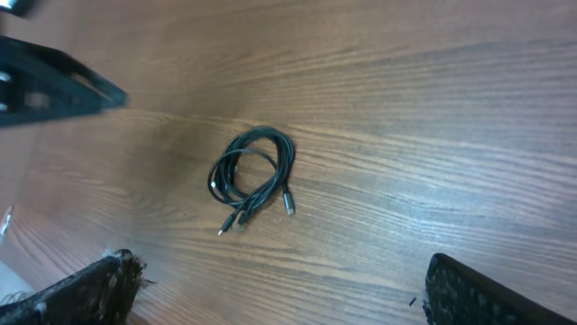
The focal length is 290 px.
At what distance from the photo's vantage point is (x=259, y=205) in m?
0.408

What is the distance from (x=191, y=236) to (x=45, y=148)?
600 mm

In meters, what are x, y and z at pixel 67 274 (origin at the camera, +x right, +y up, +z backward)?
(-0.450, -0.234, -0.596)

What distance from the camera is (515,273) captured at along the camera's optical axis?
26.9cm

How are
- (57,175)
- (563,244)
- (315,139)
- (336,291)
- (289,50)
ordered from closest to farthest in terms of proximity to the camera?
(563,244), (336,291), (315,139), (289,50), (57,175)

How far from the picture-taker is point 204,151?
0.493 m

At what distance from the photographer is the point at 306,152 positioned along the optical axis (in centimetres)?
40.1

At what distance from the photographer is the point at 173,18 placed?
63.3 centimetres

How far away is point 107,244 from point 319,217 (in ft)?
1.427

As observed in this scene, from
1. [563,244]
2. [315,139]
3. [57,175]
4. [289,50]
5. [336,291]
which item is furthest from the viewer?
[57,175]

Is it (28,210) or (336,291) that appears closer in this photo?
(336,291)

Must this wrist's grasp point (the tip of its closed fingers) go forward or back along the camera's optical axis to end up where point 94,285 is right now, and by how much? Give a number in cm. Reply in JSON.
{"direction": "back", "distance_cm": 2.2}

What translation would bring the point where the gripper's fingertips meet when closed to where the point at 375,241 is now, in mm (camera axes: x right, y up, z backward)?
(102, -57, -238)

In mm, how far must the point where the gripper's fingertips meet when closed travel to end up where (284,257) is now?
299

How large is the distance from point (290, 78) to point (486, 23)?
25.1 cm

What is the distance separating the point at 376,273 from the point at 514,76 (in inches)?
10.14

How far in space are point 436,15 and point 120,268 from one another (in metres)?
0.420

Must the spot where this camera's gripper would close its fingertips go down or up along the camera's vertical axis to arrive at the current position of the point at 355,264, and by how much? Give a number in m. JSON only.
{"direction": "down", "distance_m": 0.084}

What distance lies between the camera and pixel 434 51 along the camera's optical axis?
35.2 centimetres

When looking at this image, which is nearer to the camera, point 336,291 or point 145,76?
point 336,291

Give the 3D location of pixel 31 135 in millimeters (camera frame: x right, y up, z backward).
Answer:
(-729, 72, -829)

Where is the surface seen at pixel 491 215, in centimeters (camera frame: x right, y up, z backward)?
(20.4, -5.4, -28.7)

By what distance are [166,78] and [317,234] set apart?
0.443 m

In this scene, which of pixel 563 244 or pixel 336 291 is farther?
pixel 336 291

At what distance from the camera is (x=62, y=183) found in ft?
2.260

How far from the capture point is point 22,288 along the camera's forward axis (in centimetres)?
66.0

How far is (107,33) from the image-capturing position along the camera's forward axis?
0.760 m
